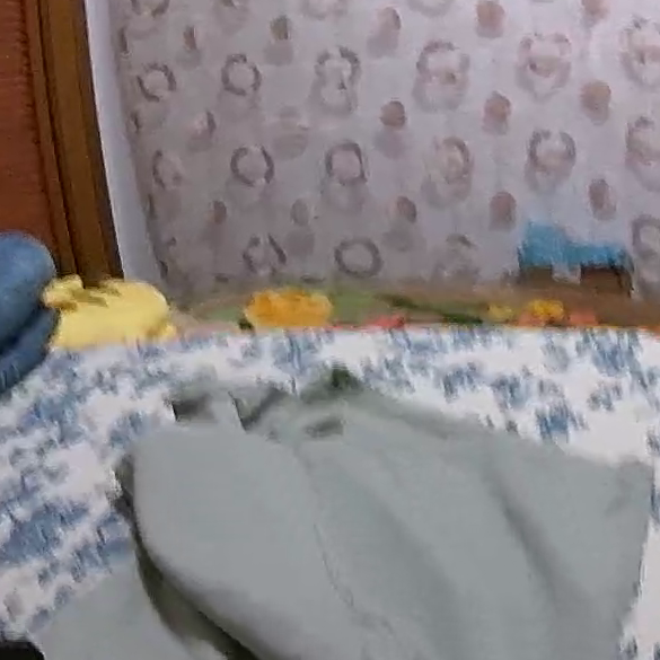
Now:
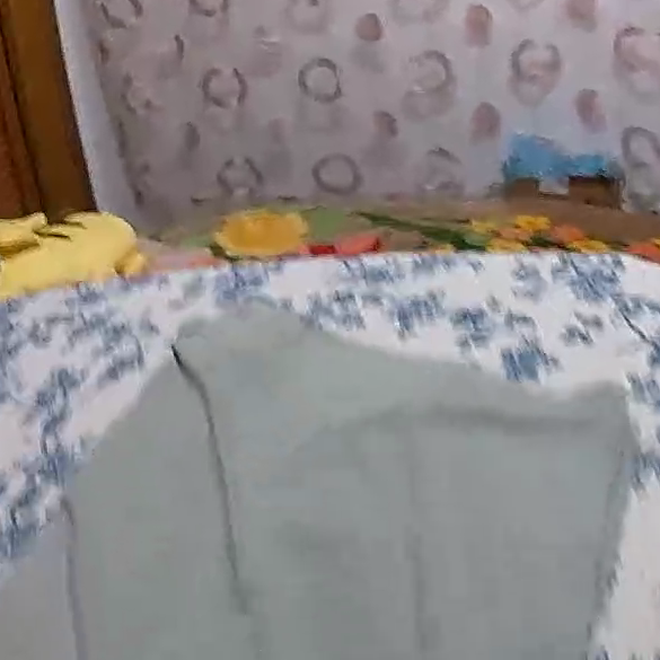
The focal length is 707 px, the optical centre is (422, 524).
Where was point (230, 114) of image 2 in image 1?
[257, 193]
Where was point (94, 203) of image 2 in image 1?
[122, 273]
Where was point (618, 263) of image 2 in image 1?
[635, 341]
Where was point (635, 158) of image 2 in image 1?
[645, 247]
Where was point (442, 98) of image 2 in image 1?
[461, 185]
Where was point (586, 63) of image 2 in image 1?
[599, 154]
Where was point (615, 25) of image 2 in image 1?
[627, 116]
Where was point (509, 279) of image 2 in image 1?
[539, 353]
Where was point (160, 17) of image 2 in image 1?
[193, 92]
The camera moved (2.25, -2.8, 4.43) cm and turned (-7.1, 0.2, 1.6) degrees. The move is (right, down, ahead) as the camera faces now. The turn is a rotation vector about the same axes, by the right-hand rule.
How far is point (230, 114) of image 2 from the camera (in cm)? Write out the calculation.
Same point in image 1: (257, 193)
Lens distortion: too large to triangulate
Estimated depth ≈ 185.0 cm
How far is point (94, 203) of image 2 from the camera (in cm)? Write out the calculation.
Same point in image 1: (122, 273)
Lens distortion: too large to triangulate
Estimated depth ≈ 205.5 cm
